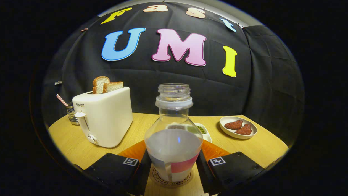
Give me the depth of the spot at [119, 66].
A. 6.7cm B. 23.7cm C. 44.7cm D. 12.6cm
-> C.
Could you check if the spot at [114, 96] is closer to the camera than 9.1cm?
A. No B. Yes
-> A.
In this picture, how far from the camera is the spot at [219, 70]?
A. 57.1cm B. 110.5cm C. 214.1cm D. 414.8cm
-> A.
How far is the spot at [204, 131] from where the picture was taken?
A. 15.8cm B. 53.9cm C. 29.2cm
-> C.
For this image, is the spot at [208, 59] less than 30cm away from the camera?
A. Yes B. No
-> B.
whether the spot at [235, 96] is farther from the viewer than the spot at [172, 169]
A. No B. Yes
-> B.
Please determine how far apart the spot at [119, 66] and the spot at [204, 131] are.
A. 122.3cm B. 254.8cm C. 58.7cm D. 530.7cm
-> C.
